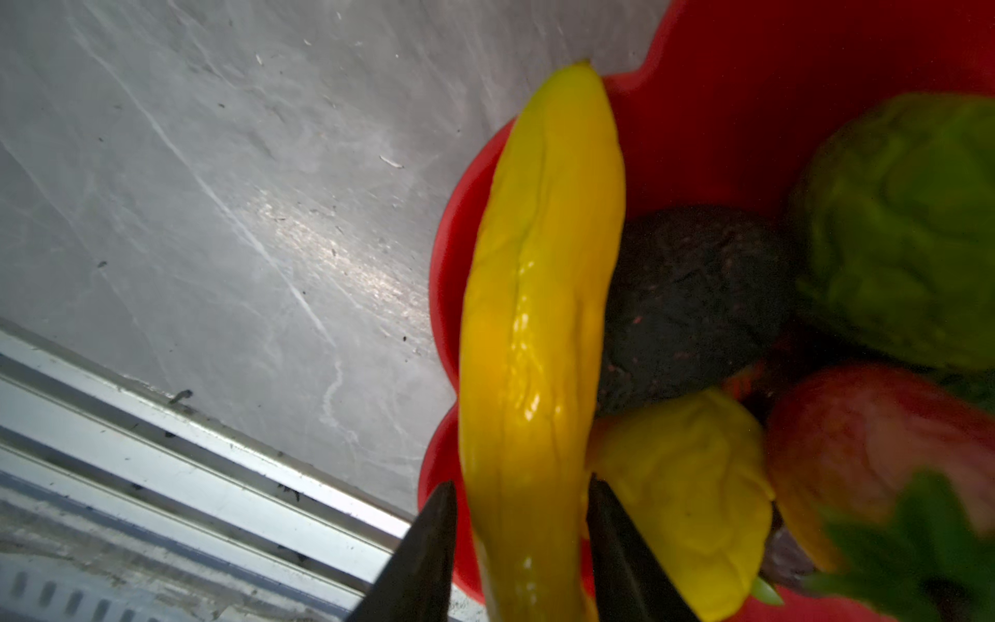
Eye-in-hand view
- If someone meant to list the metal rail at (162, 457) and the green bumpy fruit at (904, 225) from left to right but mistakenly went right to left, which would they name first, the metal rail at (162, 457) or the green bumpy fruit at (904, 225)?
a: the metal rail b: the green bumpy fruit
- b
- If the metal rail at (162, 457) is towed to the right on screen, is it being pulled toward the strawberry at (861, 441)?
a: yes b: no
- a
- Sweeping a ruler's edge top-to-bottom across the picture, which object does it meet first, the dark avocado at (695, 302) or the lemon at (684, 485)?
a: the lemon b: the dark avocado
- b
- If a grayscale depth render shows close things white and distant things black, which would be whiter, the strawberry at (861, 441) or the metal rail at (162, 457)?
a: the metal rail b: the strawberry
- b
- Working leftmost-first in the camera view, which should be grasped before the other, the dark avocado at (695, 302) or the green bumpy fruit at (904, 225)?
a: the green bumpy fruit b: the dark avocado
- b
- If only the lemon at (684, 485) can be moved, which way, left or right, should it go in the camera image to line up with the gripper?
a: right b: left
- b
